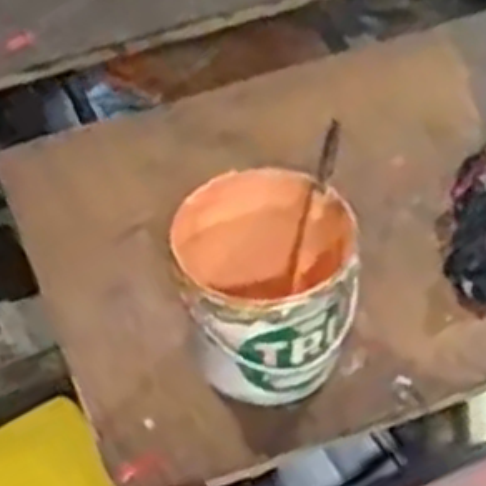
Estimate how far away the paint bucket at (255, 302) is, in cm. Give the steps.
Edges: (265, 167), (265, 405)
Physical size ≈ 17.0 cm
Size in the image = 405 - 167 = 238 px
Focal length ≈ 1080 px
Depth = focal length * physical size / size in the image = 1080 * 17.0 / 238 = 77.1 cm
